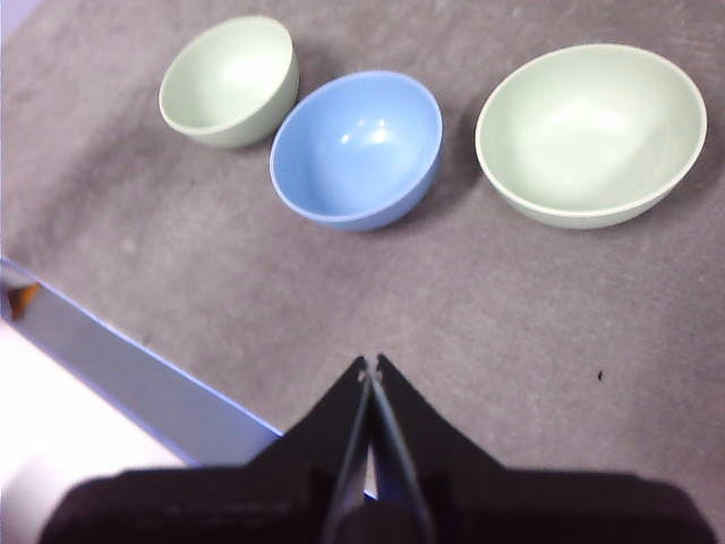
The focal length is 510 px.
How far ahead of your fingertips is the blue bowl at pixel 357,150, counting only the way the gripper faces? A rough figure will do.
0.34 m.
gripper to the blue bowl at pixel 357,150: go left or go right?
Left.
